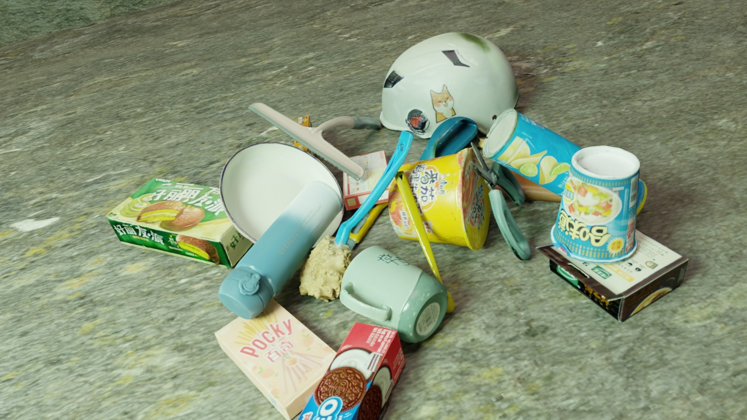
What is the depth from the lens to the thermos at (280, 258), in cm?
70.7
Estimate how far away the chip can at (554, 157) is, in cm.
69.8
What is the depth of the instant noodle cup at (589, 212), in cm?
61.6
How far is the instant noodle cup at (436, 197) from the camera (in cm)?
73.8
